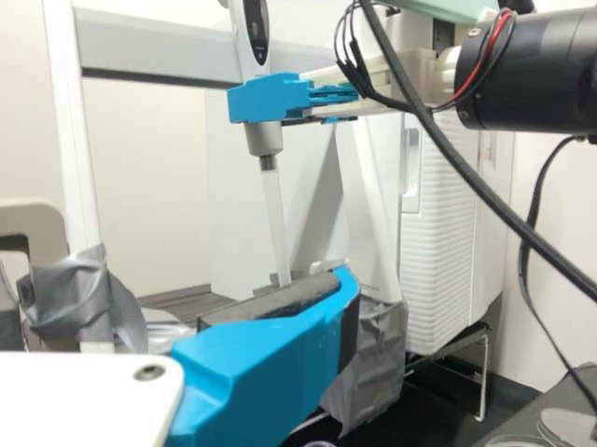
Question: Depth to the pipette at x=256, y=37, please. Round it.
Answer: 37 cm

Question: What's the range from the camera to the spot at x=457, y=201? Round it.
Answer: 48 cm

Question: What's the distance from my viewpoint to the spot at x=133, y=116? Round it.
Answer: 89 cm

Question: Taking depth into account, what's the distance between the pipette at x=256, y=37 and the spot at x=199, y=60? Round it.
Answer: 6 cm

